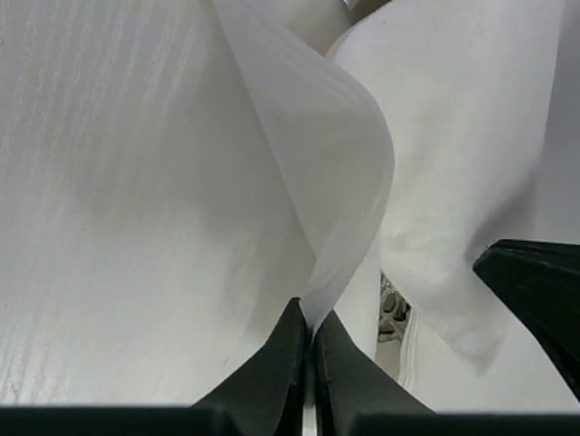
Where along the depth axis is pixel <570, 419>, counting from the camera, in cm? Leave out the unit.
3.3
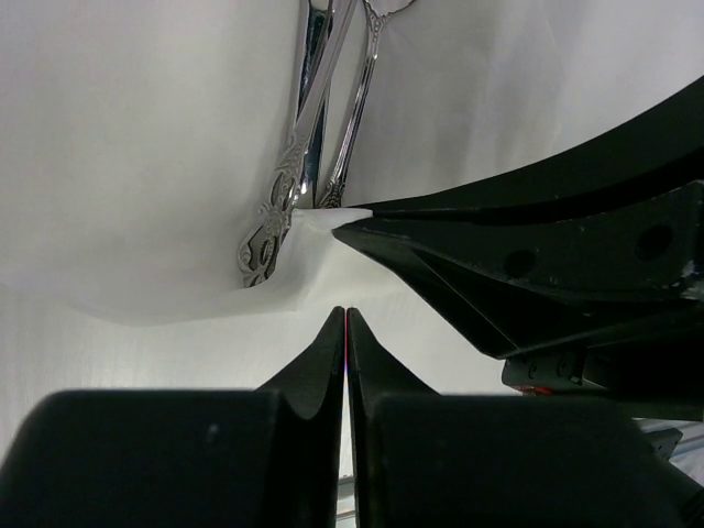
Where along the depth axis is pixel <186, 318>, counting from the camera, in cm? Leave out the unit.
16.6
